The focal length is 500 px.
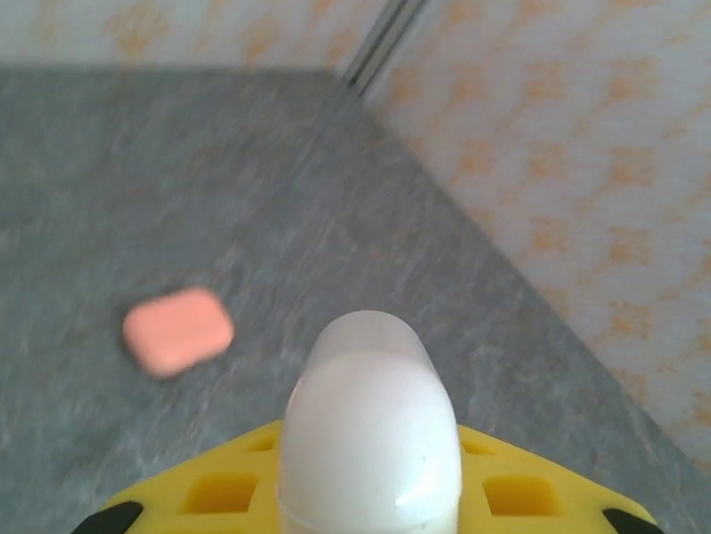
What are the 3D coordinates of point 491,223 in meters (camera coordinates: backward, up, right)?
(-0.667, 0.059, 0.185)

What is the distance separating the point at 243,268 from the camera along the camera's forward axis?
0.368m

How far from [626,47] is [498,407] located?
0.405 metres

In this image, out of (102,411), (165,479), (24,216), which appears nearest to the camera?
(165,479)

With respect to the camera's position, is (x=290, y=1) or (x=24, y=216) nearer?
(x=24, y=216)

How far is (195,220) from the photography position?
0.372 meters

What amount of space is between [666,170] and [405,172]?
0.944 feet

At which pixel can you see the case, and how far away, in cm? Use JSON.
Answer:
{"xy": [369, 449], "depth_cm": 5.3}

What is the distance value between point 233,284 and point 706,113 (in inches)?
19.64

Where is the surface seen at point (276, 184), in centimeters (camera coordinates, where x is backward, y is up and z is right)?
(-45.0, 7.5, -7.1)

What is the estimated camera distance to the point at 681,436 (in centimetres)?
60.3

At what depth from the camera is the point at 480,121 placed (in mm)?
636

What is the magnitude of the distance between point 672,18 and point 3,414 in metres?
0.636

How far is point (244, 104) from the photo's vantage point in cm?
49.8

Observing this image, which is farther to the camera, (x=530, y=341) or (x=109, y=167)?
(x=530, y=341)

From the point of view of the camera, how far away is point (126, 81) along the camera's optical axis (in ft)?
1.394

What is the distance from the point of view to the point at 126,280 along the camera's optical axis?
0.311 m

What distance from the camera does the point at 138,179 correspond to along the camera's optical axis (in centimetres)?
36.6
